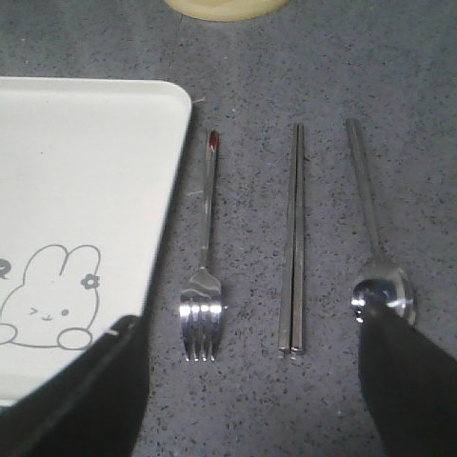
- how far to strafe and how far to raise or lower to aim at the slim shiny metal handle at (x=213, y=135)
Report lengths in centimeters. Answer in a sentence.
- Pointing the fingers straight at the slim shiny metal handle at (x=213, y=135) calls for a shift of 3.2 centimetres left and 0.2 centimetres up.
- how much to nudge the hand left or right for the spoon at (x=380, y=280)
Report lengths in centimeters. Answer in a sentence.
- The lateral move that lines the hand up with the spoon at (x=380, y=280) is 7.7 centimetres right.
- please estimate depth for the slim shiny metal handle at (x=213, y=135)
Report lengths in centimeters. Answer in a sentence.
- The distance between the lens and the slim shiny metal handle at (x=213, y=135) is 37.0 centimetres.
